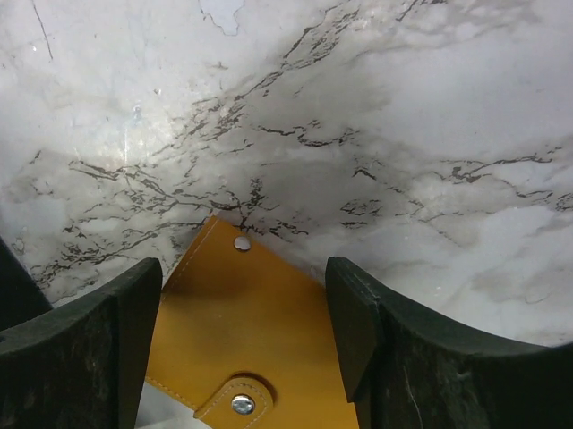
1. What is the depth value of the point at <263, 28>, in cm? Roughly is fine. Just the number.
13
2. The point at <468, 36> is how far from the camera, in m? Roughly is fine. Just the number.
0.12
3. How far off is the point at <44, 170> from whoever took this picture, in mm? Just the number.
154
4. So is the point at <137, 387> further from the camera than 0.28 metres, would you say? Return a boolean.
false
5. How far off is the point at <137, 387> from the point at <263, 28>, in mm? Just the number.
122
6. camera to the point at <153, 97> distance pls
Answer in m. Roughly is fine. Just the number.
0.14
